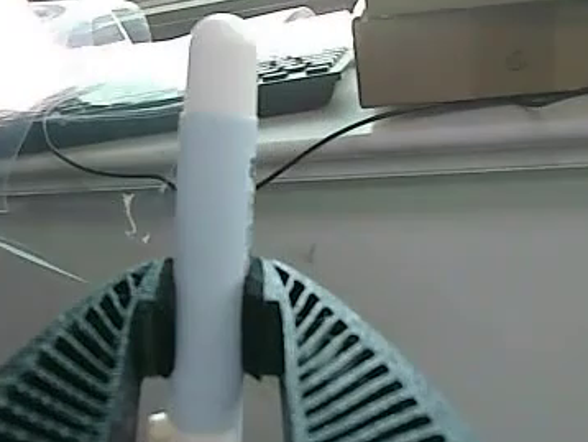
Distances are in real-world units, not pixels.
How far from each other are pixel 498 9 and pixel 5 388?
34.0 centimetres

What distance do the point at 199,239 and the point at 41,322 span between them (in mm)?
558

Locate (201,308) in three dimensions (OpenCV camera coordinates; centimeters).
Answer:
(-1.7, 1.6, 13.3)

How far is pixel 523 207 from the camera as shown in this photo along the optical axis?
0.430 meters

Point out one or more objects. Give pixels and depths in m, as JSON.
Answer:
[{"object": "pale blue stick", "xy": [212, 216], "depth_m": 0.132}]

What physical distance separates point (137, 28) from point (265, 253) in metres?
0.333

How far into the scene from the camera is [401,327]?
49.8cm

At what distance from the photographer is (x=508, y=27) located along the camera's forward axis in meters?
0.382

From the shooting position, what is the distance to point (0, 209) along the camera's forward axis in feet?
1.836

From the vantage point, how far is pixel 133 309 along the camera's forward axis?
12.0 centimetres

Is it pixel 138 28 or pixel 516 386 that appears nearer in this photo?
pixel 516 386

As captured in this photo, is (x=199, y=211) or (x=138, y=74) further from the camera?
(x=138, y=74)

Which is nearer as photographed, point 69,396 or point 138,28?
point 69,396

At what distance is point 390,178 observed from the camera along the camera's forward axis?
45.2 centimetres

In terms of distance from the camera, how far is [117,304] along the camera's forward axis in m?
0.121

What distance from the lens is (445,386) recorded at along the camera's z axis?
1.645 feet

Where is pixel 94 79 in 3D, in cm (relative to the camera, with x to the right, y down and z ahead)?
(-16.0, -11.3, 58.2)

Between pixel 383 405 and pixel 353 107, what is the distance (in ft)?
1.198
